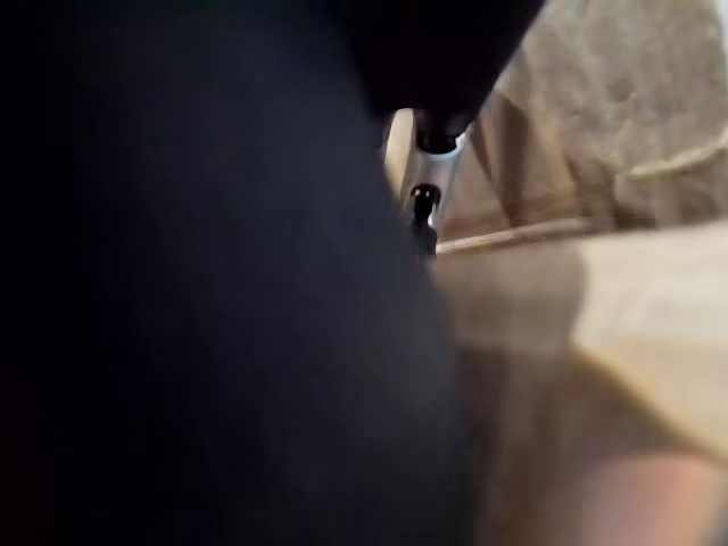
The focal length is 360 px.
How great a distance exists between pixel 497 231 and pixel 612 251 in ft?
0.124

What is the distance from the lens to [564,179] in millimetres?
87

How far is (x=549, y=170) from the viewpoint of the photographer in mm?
88

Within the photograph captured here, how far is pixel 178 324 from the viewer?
0.115ft

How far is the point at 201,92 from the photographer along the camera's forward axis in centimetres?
3.8

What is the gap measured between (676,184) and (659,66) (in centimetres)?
4.2

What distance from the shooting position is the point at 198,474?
0.031m

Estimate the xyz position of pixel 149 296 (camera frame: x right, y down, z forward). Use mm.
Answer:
(-19, 0, 34)

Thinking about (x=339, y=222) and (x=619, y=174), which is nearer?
(x=339, y=222)

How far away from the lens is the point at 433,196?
82 mm

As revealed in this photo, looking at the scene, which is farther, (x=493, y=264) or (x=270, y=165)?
(x=493, y=264)

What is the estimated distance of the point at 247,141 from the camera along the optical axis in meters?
0.041

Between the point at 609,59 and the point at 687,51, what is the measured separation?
0.015 metres

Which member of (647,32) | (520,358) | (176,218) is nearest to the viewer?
(176,218)

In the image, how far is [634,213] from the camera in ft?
0.280

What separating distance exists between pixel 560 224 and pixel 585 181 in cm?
1.1

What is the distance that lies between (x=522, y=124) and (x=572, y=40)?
0.022 meters

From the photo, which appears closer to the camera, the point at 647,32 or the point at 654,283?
the point at 654,283

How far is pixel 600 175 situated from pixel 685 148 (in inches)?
1.95

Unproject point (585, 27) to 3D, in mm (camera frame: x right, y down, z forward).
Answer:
(57, -63, 85)

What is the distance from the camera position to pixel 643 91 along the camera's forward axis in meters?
0.094

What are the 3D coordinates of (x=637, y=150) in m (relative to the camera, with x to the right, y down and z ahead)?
(0.069, -0.034, 0.086)

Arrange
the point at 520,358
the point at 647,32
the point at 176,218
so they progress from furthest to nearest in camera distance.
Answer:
the point at 647,32 > the point at 520,358 > the point at 176,218
